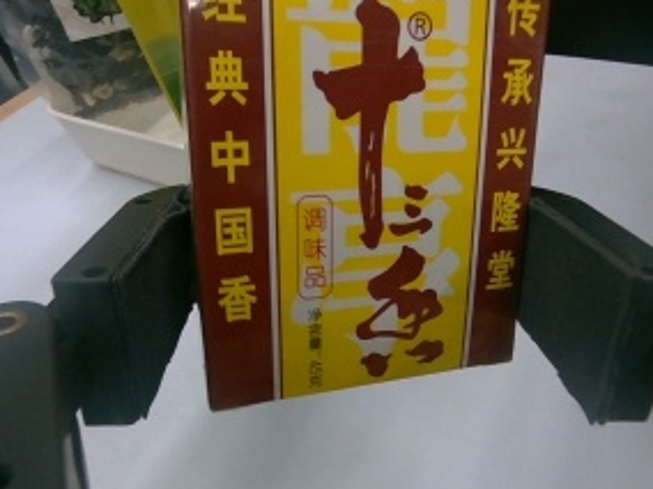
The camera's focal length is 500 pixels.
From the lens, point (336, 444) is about 195 mm away.
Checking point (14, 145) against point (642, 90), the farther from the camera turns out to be point (14, 145).
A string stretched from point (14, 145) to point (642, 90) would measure 460 mm.
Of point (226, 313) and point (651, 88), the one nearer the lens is point (226, 313).
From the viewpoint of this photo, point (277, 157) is 78 mm away.
